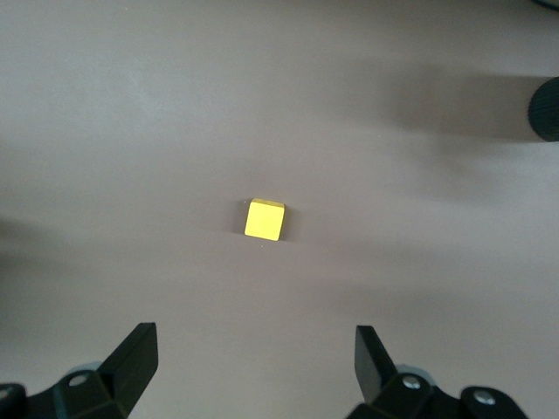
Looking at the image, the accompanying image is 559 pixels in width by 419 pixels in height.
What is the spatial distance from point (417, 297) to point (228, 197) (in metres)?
0.35

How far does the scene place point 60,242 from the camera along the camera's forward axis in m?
0.54

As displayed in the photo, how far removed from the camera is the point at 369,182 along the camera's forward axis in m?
0.53

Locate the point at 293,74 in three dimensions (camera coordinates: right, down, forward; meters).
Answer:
(0.018, -0.203, 0.503)

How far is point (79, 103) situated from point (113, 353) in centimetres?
50.7

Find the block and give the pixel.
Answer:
(264, 219)

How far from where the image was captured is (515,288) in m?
0.56

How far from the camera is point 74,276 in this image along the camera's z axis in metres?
0.55

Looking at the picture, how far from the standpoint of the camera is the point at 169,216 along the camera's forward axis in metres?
0.54

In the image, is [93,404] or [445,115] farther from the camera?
[445,115]

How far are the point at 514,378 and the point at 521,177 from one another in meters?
0.35

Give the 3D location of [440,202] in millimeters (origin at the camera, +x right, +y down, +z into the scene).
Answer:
(252, -14, 533)

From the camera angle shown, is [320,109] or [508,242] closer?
[320,109]

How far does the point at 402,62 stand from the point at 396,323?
0.42 meters

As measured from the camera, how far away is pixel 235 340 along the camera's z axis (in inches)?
22.47

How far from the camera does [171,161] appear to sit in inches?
20.59

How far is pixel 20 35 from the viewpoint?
49.4cm

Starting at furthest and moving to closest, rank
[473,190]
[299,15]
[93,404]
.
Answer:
[473,190]
[299,15]
[93,404]
